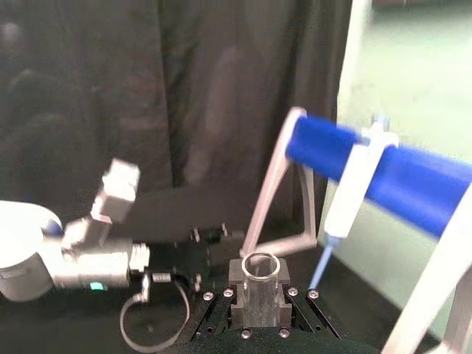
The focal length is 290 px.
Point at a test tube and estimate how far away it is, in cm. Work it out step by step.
Position in the image: (261, 265)
Endpoints: (243, 289), (277, 289)
Span in pixels = 277 - 243 = 34 px
True span ≈ 1.6 cm
Distance = focal length · true span / span in pixels = 290 · 1.6 / 34 = 13.6 cm
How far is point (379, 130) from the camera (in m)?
0.305
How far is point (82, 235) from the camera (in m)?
0.292
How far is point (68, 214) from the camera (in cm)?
65.9
